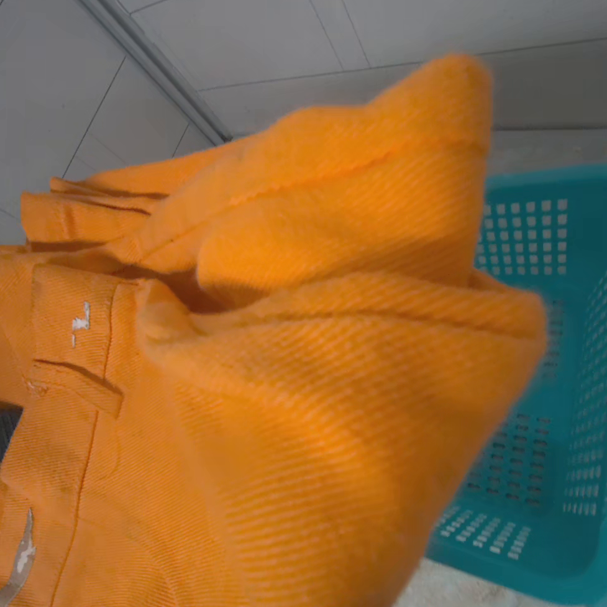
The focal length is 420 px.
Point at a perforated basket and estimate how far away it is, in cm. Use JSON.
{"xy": [532, 527], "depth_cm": 31.0}
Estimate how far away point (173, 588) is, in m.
0.17
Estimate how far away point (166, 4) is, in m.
0.52
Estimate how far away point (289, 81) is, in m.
0.54
